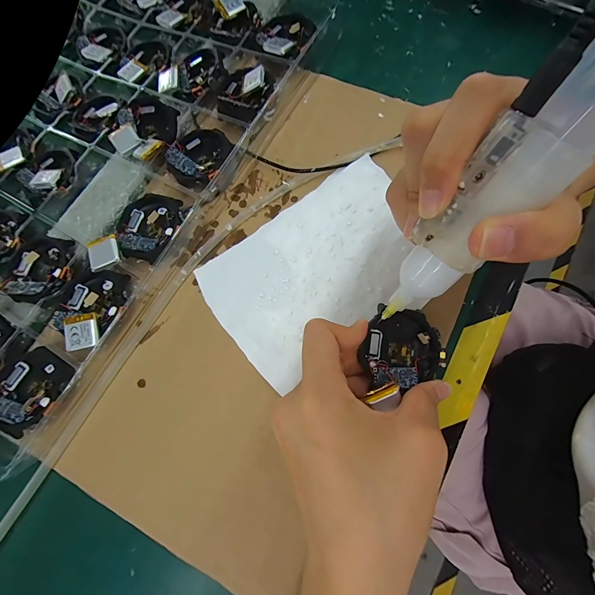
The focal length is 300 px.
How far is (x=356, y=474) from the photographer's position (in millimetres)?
122

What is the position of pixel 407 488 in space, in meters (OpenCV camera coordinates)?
(0.045, 0.078, 0.122)

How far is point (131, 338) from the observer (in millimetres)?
215

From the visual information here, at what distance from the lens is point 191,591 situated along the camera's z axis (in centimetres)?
17.5

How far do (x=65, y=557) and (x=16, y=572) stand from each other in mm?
31

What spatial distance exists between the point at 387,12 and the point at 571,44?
0.295 metres

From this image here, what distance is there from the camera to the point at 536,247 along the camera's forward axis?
0.107 m

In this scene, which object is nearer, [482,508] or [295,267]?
[295,267]

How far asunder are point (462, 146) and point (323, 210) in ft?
0.434

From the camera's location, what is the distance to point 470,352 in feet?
0.659

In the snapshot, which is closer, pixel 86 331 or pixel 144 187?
pixel 86 331

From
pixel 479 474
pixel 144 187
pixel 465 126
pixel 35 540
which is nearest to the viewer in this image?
pixel 465 126

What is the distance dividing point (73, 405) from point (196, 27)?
1.160ft

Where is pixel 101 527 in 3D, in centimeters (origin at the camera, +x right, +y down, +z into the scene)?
(-12.1, 14.2, 18.4)

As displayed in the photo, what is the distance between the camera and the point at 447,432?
18.7cm

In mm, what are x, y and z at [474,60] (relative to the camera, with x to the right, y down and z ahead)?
(160, -215, 269)

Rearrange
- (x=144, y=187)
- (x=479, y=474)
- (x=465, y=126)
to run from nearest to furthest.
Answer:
1. (x=465, y=126)
2. (x=144, y=187)
3. (x=479, y=474)

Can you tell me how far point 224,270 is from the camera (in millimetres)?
222

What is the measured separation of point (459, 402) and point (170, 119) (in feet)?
1.024

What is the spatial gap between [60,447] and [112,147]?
0.754 feet

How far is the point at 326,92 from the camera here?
0.269 metres

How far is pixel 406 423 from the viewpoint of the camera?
13.8 centimetres

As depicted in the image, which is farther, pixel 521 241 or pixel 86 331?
pixel 86 331
